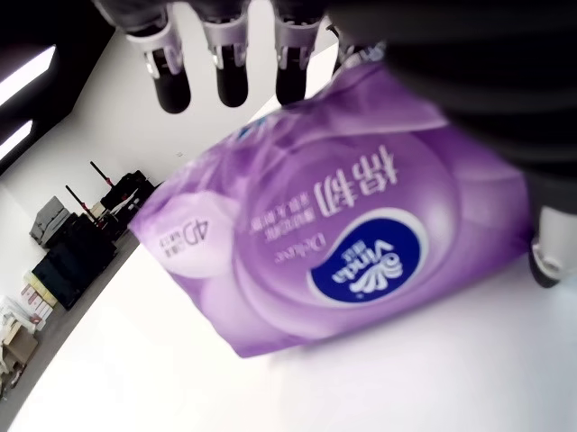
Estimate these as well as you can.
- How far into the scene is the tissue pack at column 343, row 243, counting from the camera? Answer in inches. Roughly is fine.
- About 4 inches.
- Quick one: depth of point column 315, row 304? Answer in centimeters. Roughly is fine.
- Depth: 11 centimeters.
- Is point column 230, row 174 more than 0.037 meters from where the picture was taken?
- Yep.
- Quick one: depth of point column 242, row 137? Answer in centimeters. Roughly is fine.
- 9 centimeters or so.
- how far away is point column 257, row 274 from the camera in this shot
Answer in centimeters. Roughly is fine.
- It's about 10 centimeters away.
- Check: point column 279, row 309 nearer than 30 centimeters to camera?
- Yep.
